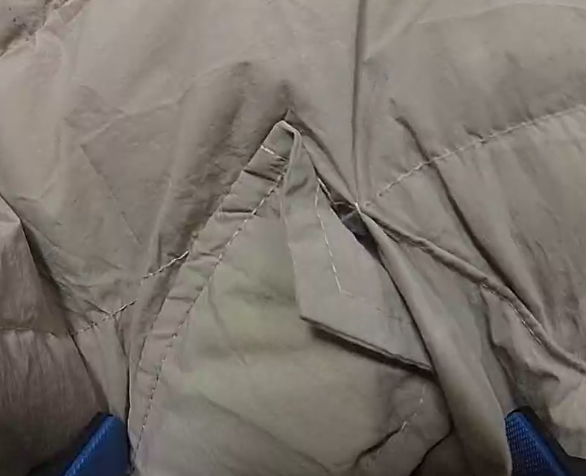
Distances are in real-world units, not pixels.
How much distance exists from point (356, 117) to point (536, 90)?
48 mm

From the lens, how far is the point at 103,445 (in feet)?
0.294

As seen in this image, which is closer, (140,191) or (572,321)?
(572,321)

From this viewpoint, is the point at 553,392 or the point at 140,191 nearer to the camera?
the point at 553,392

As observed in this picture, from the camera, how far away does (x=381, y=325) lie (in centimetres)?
9.8

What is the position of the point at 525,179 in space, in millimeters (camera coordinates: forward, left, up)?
(101, -56, 15)

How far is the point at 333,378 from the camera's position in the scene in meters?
0.096

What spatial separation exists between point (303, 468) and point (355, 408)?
1.8cm

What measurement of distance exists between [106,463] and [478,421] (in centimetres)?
8.5

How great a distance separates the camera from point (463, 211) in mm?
102

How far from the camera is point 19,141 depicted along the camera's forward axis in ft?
0.401

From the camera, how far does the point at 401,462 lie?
0.305 ft

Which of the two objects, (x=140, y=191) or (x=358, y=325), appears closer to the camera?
(x=358, y=325)

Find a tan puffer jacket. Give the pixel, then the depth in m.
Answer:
(392, 82), 0.111 m

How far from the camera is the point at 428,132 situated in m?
0.107

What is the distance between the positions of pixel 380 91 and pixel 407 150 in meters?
0.017

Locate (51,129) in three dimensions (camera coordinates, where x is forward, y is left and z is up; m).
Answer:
(0.122, 0.072, 0.034)

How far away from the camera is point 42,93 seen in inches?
4.92
